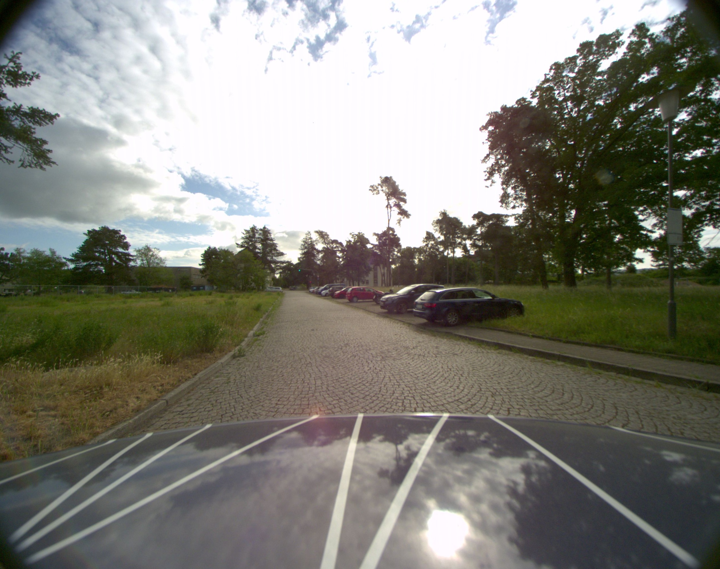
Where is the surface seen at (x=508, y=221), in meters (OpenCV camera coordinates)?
(34.89, -15.77, 60.10)

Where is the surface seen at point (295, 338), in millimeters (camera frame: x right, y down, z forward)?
(-2194, 1696, 8391)

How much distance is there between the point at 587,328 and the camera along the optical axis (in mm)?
6779

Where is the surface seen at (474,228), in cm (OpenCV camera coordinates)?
(2995, -1562, 6705)

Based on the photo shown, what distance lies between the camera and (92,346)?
550 cm

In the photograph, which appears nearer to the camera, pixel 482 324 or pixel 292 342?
pixel 292 342

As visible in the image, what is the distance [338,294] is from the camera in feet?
102

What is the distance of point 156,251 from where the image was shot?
75441 millimetres

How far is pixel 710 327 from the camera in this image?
4.99 m

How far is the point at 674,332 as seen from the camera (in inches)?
203

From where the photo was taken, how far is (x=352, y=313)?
1504cm

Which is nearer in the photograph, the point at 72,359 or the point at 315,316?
the point at 72,359

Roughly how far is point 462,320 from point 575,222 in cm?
3090

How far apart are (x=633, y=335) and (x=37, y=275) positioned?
109m

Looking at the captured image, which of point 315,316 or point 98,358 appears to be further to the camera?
point 315,316

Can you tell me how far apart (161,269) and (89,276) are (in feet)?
48.0

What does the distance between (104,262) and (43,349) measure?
84896mm

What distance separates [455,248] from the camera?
70.9 m

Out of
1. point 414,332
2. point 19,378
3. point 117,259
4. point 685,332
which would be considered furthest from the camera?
point 117,259

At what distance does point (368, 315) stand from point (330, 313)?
232 cm

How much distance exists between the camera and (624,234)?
24.9 metres

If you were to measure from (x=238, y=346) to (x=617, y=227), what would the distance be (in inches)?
1366

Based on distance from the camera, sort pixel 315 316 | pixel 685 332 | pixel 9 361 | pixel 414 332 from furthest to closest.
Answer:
pixel 315 316, pixel 414 332, pixel 685 332, pixel 9 361
